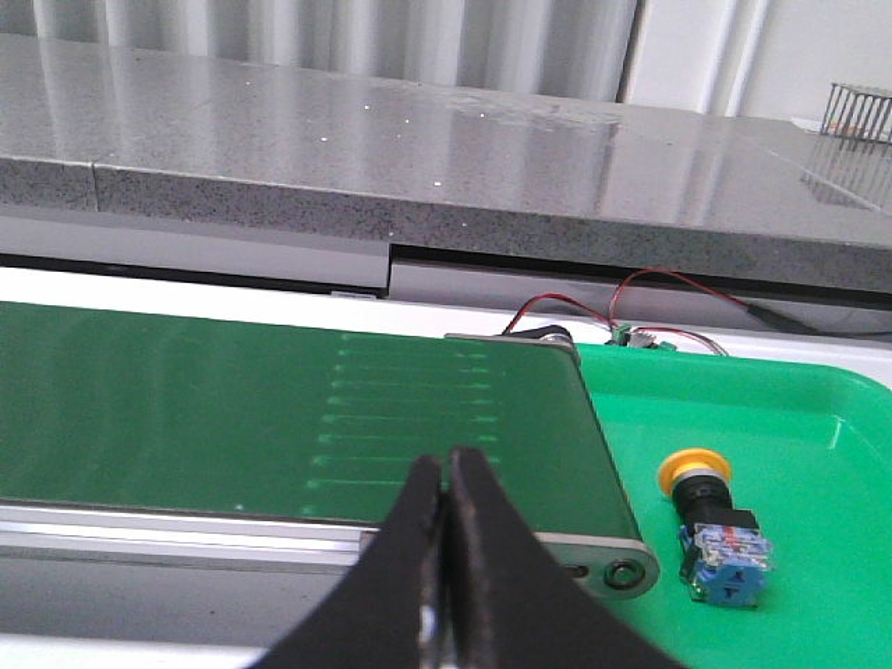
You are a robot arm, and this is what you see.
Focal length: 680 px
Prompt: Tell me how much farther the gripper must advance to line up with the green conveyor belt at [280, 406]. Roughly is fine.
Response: 19 centimetres

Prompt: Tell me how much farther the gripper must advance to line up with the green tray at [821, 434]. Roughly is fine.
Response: 30 centimetres

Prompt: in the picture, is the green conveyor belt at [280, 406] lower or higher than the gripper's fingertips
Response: higher

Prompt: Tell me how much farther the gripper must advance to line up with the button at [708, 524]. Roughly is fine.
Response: 17 centimetres

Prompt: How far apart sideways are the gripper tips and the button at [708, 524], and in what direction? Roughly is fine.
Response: 12 centimetres right

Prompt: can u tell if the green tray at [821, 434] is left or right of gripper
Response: right

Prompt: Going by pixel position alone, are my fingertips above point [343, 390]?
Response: no

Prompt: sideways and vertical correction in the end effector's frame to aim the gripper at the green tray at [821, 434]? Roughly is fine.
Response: 25 centimetres right / 16 centimetres down

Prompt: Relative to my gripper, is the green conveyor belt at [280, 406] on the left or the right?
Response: left

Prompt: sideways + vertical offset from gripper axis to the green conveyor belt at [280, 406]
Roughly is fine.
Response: 8 centimetres left / 8 centimetres down

